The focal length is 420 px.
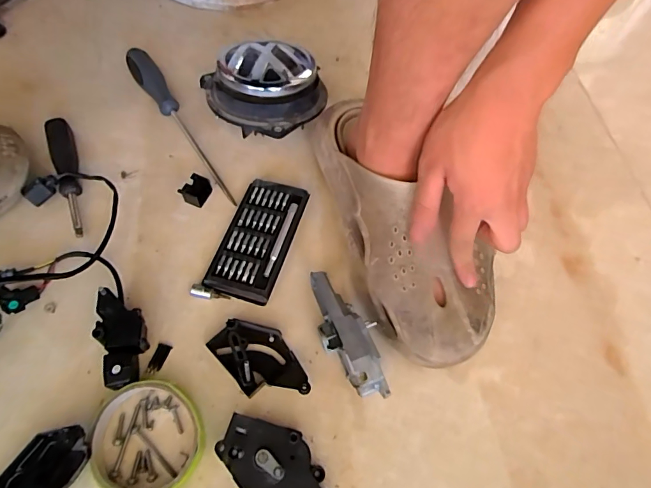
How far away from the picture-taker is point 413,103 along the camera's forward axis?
11.72 inches

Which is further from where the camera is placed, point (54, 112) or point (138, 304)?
point (54, 112)

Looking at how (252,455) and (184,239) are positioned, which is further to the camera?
(184,239)

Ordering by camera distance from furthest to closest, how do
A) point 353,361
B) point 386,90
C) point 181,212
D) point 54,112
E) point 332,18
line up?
point 332,18 > point 54,112 > point 181,212 > point 353,361 > point 386,90

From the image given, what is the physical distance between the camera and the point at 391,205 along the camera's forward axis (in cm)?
34.8

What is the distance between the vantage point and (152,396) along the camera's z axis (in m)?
0.356

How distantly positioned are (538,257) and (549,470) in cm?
19.8

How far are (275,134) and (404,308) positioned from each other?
8.86 inches

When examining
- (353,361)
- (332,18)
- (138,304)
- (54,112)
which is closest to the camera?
(353,361)

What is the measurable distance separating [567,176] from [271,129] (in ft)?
1.131

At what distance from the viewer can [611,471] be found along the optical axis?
357 mm

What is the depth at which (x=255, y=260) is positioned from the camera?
40.0cm

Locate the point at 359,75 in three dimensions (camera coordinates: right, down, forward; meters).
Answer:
(0.045, -0.227, 0.558)

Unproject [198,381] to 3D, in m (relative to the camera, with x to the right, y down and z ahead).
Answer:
(-0.111, 0.118, 0.366)

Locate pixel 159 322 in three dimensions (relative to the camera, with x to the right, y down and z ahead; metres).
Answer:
(-0.151, 0.072, 0.384)

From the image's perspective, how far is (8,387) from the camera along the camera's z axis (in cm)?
35.4

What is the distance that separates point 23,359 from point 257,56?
0.366 metres

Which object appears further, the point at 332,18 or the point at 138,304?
the point at 332,18

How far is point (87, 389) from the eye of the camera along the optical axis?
35.6 centimetres

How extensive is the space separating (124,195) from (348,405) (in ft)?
1.014

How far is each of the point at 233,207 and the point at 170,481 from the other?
0.821 ft

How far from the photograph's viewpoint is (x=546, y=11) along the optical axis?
0.808 ft

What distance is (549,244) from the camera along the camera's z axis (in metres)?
0.450
